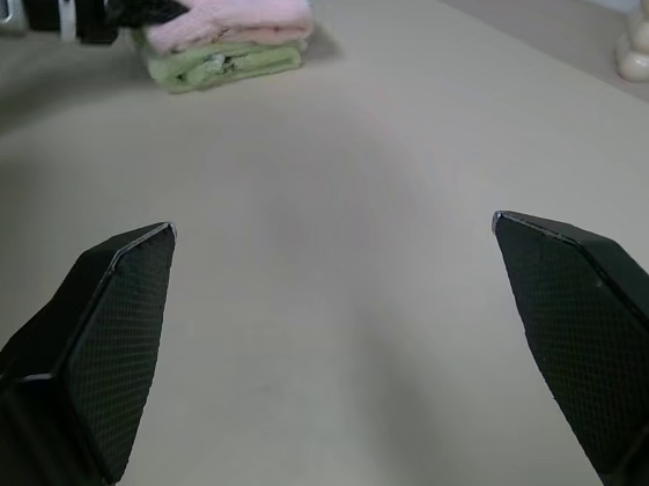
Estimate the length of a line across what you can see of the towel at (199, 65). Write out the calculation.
Physical size ≈ 13.8 cm
Endpoints: (147, 63), (289, 69)
Apparent size = √((289 - 147)² + (69 - 63)²) = 142 px
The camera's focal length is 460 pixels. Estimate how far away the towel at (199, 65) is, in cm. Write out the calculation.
Distance from the camera = focal length · physical size / apparent size = 460 · 13.8 / 142 = 44.7 cm
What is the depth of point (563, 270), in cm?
7.6
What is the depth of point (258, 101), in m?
0.421
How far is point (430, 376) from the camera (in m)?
0.205
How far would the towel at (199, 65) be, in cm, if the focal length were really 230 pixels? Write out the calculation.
Distance from the camera = focal length · physical size / apparent size = 230 · 13.8 / 142 = 22.4 cm
